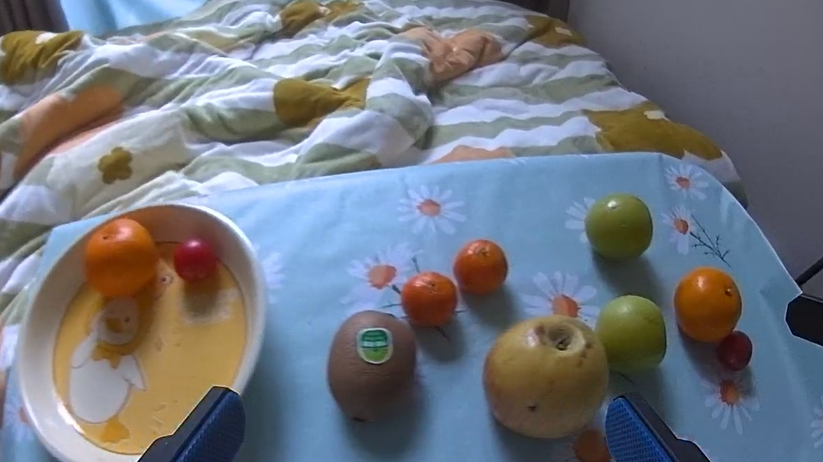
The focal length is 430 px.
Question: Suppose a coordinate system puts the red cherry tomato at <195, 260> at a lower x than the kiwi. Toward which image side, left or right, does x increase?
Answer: right

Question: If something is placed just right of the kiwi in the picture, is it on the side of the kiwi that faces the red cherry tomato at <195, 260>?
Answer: no

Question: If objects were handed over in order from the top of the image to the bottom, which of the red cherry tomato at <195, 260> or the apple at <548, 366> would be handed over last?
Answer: the apple

